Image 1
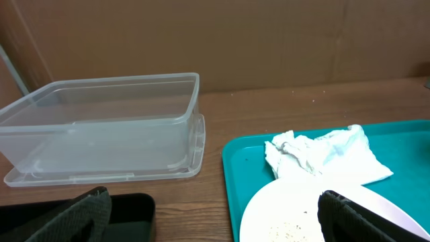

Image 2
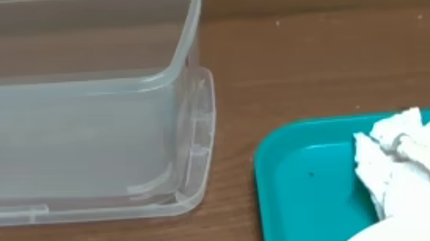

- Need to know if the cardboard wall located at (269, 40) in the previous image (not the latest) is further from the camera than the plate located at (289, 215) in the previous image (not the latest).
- Yep.
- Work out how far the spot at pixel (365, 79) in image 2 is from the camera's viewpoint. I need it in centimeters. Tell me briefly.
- About 46.3 centimeters.
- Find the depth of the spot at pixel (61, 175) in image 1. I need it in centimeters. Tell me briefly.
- Close to 34.6 centimeters.
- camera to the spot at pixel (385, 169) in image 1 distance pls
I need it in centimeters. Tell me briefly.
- Somewhere near 30.1 centimeters.
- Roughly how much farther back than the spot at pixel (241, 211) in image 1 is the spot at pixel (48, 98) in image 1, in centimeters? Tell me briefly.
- Around 15.1 centimeters deeper.
